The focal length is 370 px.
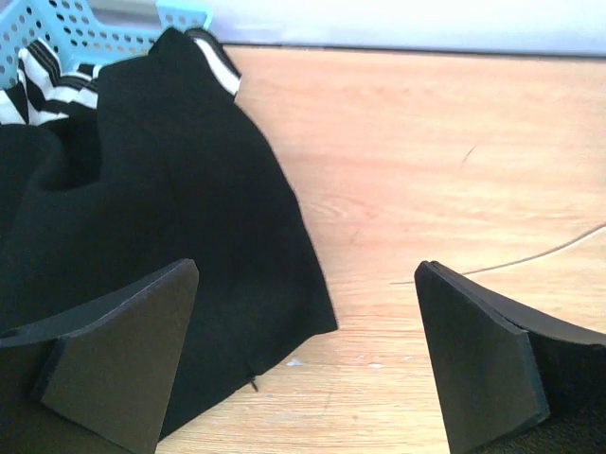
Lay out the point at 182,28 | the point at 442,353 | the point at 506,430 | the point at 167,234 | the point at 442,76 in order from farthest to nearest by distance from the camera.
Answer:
the point at 442,76 → the point at 182,28 → the point at 167,234 → the point at 442,353 → the point at 506,430

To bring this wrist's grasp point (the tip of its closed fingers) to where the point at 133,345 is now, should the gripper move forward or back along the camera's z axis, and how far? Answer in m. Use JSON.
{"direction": "back", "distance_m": 0.053}

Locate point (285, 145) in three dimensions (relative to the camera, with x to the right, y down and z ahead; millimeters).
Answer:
(-20, -91, 409)

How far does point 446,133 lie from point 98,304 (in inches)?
16.22

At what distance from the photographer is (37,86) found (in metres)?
0.381

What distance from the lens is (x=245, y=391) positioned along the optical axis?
0.293 metres

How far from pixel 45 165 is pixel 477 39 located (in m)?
0.541

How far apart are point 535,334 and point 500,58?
528mm

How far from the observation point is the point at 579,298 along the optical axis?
1.099ft

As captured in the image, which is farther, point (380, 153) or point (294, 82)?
point (294, 82)

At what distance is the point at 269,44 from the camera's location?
540 millimetres

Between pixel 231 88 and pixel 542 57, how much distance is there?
0.448m

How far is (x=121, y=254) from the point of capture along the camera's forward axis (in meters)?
0.255

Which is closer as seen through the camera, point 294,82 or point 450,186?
point 450,186

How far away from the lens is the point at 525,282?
1.119 ft

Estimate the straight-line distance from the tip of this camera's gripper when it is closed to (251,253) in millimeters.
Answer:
161

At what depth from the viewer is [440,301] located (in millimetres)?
120

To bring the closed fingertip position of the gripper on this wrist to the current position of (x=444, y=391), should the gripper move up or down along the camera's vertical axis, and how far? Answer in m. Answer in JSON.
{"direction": "down", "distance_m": 0.034}

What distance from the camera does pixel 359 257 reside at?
1.143 feet

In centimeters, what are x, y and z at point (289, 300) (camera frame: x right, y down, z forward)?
(-1.1, 5.9, 30.1)

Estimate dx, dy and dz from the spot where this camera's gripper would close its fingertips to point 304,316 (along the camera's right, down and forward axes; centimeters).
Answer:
(0.7, 5.3, 14.9)

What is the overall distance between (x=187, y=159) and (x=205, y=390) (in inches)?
7.08

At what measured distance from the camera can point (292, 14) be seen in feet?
1.632

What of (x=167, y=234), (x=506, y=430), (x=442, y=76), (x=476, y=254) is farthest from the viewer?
(x=442, y=76)

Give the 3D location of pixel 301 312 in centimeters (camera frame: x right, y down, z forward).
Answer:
(-0.2, 6.8, 29.9)

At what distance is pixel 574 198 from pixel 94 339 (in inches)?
17.86

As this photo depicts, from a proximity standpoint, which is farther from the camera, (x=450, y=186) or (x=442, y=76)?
(x=442, y=76)
